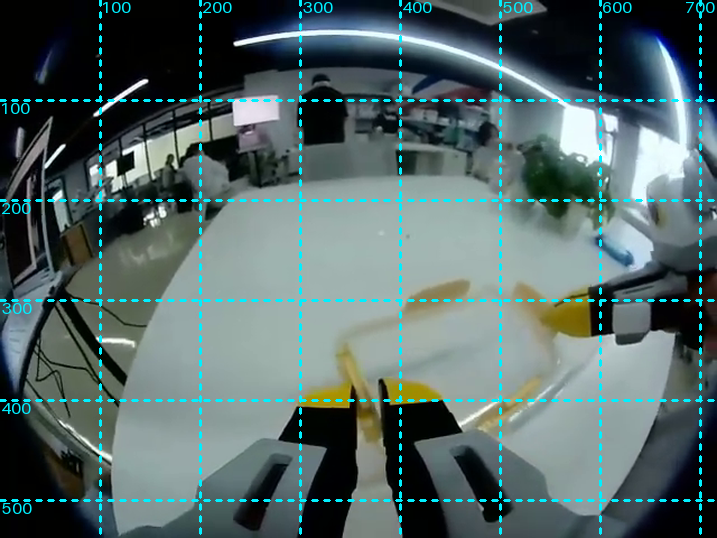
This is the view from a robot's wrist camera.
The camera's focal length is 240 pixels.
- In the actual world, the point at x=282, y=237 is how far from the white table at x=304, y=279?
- 0.6 feet
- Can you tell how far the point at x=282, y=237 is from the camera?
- 1.6 feet
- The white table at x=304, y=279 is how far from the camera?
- 1.2 feet
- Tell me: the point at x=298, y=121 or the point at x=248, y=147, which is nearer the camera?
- the point at x=298, y=121
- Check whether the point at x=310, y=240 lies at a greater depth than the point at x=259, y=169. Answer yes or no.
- no
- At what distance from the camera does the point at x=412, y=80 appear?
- 12.2 feet
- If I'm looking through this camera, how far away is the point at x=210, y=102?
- 10.0 feet
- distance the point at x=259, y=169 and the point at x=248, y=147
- 1.4 feet
